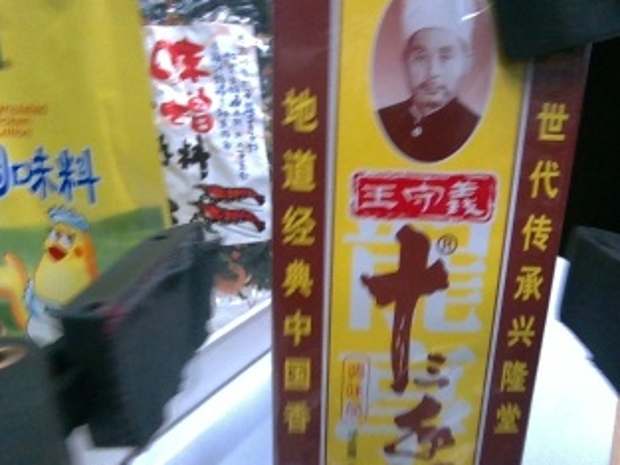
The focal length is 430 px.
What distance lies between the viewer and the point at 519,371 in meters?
0.081

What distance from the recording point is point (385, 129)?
0.295 feet

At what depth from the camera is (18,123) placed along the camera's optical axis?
0.166 meters

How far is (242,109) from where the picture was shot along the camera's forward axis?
239 millimetres

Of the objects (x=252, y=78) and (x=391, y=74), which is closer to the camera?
(x=391, y=74)

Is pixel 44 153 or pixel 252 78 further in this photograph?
pixel 252 78

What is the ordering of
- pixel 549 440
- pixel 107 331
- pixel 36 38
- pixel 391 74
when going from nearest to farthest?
pixel 107 331 → pixel 391 74 → pixel 36 38 → pixel 549 440

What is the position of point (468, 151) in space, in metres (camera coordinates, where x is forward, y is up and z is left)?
(0.084, 0.016, -0.032)

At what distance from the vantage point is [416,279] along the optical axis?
3.36 inches

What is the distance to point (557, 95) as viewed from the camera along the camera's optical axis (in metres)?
0.076

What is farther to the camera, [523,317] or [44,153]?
[44,153]

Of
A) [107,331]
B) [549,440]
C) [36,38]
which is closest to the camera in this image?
[107,331]

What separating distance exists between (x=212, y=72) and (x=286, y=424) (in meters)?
0.197

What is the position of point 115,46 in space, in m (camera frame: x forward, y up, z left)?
(0.152, 0.064, 0.066)

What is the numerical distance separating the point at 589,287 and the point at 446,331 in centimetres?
3.0

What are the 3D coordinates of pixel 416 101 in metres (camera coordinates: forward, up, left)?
(0.088, 0.027, -0.022)

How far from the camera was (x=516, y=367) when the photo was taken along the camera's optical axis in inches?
3.16

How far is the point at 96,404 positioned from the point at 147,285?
19 millimetres

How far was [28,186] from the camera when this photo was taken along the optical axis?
0.171 m

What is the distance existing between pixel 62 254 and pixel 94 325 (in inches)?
5.08

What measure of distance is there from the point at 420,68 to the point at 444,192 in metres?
0.026

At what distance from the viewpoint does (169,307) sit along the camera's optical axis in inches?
3.17
